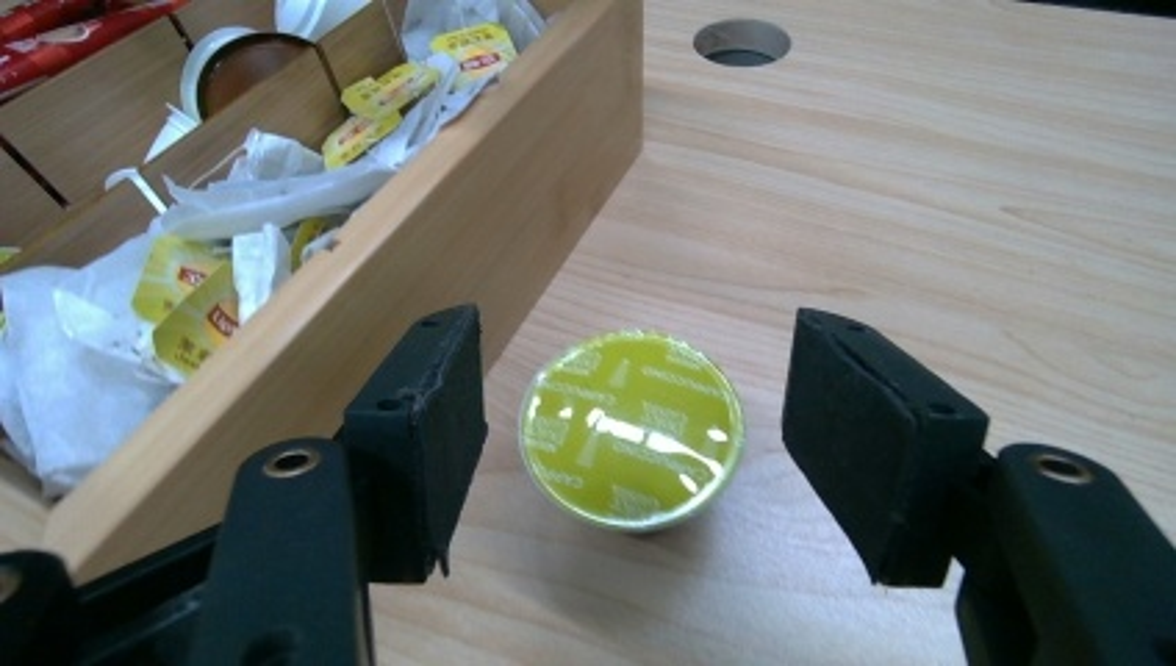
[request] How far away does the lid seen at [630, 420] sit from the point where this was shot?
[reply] 5.6 in
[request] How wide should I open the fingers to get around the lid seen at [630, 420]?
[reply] 2.0 in
